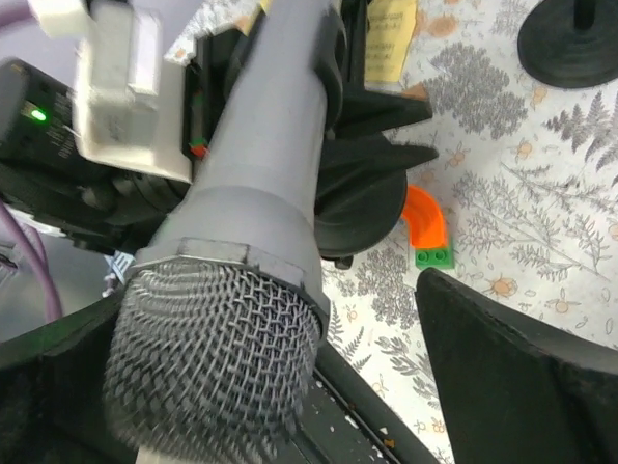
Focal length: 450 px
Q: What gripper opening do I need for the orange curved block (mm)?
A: approx. 33 mm
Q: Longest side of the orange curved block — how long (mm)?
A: approx. 63 mm
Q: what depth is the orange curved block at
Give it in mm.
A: approx. 420 mm
